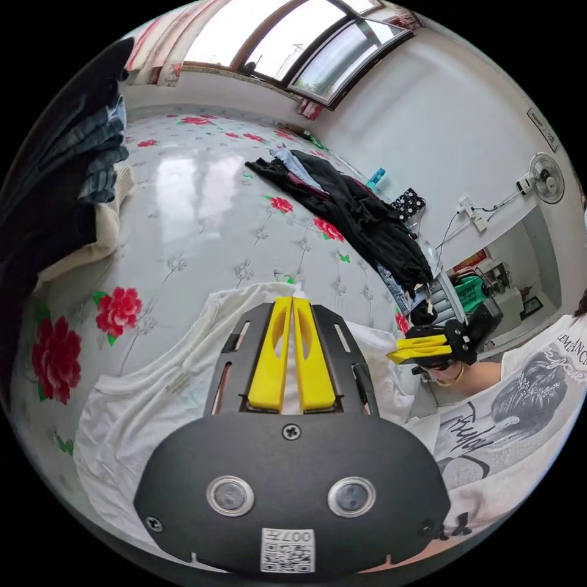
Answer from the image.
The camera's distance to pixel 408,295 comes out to 733 mm.
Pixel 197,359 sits 266 mm from the camera.
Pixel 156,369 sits 223 mm from the camera.
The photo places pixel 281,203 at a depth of 612 mm.
